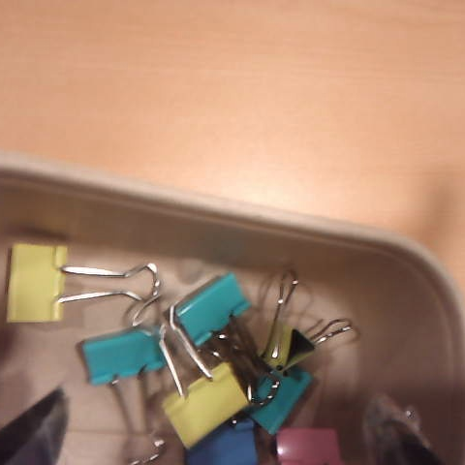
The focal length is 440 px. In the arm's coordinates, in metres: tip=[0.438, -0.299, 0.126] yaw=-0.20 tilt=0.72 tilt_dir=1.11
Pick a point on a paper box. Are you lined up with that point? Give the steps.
Paper box: pixel (261, 225)
Spot straight below the gripper: (194, 374)
Gap right in the image ~ 0.019 m
Gap up in the image ~ 0.051 m
Image right, in the arm's axes = (cos(yaw), sin(yaw)) = (cos(-0.20), sin(-0.20)) = (0.980, -0.199)
Image up, in the arm's axes = (-sin(yaw), cos(yaw)) = (0.199, 0.980)
Move = gap right * image right + gap up * image up = 0.019 * (0.980, -0.199) + 0.051 * (0.199, 0.980) = (0.029, 0.046) m
Goal = tip + move = (0.438, -0.299) + (0.029, 0.046) = (0.467, -0.253) m
Distance to move = sqrt(0.029**2 + 0.046**2) = 0.054 m
Lined up (within 0.02 m)? 0.054 >= 0.02, so no
